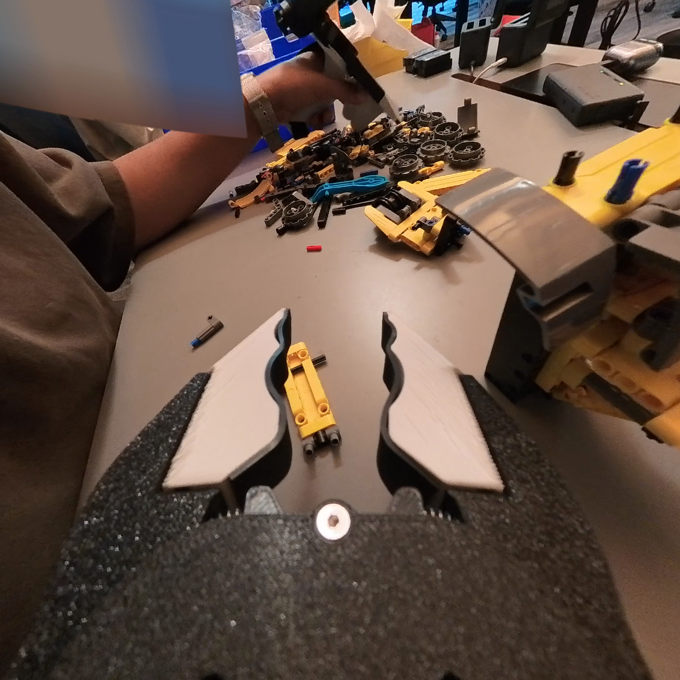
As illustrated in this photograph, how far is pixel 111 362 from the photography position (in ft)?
0.882

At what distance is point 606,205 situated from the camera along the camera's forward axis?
0.259 ft

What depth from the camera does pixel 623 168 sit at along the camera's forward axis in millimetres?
73

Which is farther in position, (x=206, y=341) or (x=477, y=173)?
(x=477, y=173)

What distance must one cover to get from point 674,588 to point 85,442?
34.5 cm

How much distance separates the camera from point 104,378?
253 mm

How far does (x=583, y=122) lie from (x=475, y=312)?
311 mm

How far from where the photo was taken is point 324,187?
34.4cm

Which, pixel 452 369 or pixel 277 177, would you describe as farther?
pixel 277 177

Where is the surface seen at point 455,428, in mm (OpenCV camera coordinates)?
(30, 23, 75)

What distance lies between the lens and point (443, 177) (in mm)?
314

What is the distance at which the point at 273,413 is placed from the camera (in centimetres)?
7.8

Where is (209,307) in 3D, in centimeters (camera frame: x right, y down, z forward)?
(-13.0, -3.2, 28.3)

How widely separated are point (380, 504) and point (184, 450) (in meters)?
0.121

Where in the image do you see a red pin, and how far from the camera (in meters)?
(313, 248), 0.298 meters

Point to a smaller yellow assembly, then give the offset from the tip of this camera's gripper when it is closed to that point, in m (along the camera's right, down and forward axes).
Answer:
[408, 220], offset (0.064, -0.097, 0.113)

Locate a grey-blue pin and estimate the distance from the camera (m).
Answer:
[205,331], 0.253 m

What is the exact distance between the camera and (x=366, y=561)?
0.047 metres

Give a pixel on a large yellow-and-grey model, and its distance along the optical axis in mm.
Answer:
[570, 276], 69 mm

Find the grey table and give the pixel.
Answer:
[331, 276]

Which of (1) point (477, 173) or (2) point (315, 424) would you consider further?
(1) point (477, 173)

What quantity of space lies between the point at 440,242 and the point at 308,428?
186mm
